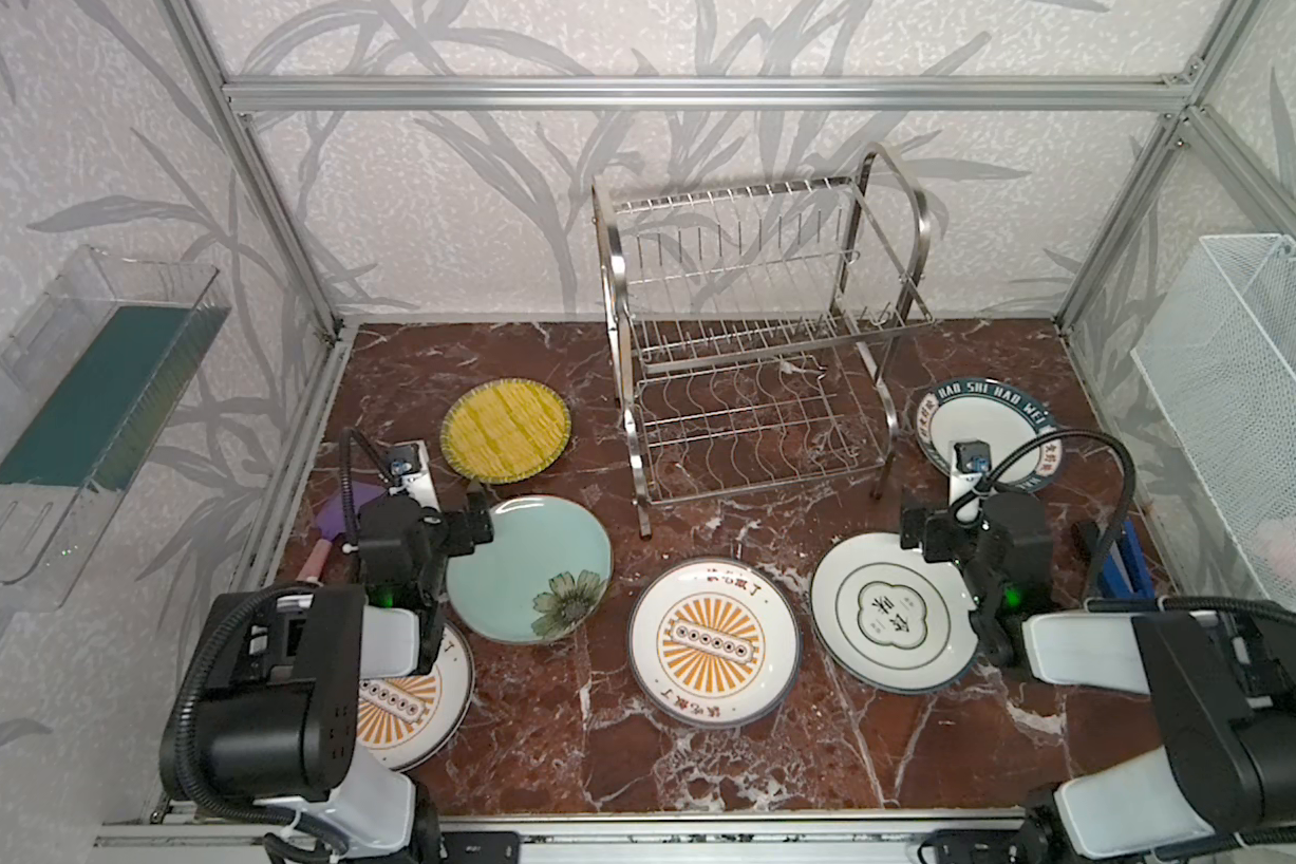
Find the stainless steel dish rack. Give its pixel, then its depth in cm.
(751, 352), 75.9 cm
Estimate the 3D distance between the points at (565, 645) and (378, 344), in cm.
58.9
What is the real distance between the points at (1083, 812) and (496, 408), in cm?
82.3
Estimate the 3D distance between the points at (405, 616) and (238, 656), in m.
0.206
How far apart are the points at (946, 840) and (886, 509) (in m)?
0.385
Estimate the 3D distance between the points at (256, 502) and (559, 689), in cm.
52.6
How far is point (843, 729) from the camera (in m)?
0.843
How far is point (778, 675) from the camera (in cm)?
87.8
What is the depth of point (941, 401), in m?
1.126
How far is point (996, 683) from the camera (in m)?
0.878
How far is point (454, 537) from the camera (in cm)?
87.1
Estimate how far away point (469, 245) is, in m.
1.178
